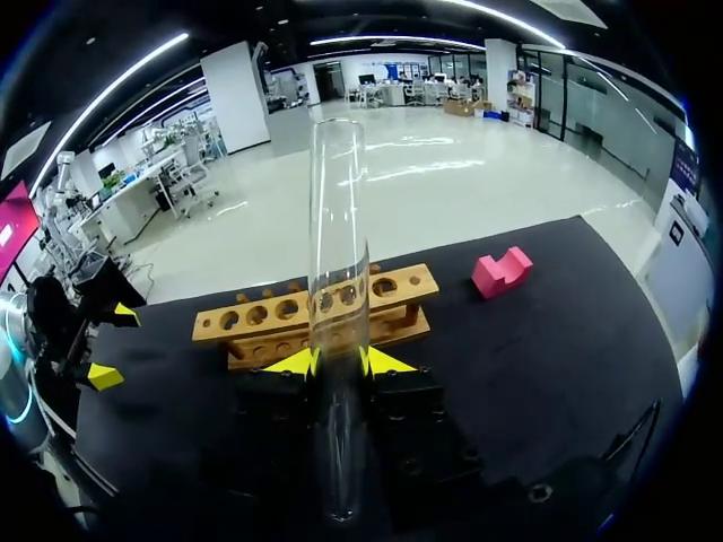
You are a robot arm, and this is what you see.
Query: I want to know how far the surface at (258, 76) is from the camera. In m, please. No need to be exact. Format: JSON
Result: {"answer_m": 3.4}
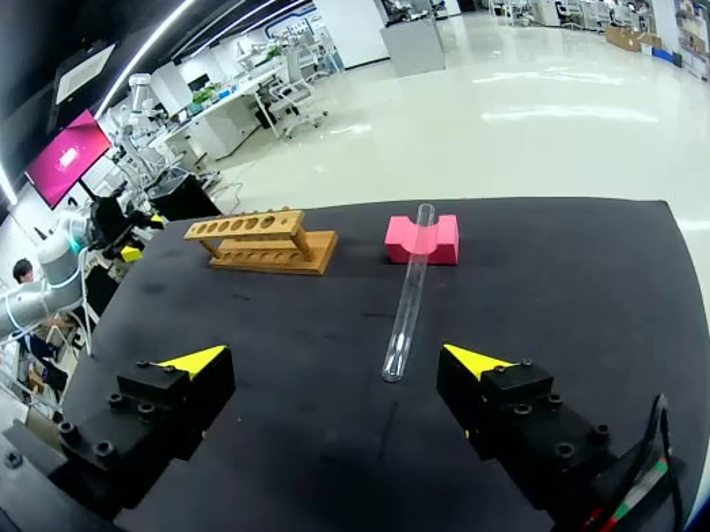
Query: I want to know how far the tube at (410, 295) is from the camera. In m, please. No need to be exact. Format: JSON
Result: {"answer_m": 0.3}
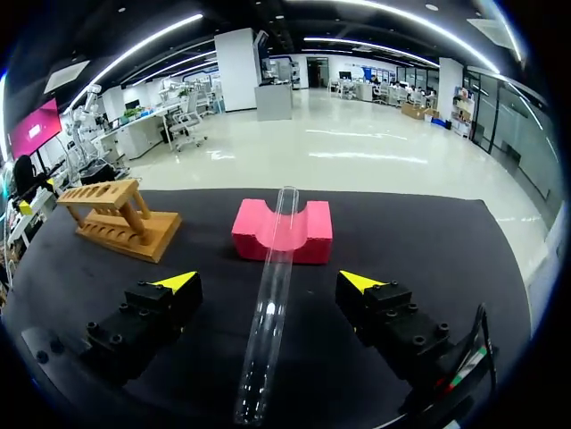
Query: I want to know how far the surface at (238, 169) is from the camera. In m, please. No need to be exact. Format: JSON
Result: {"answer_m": 2.0}
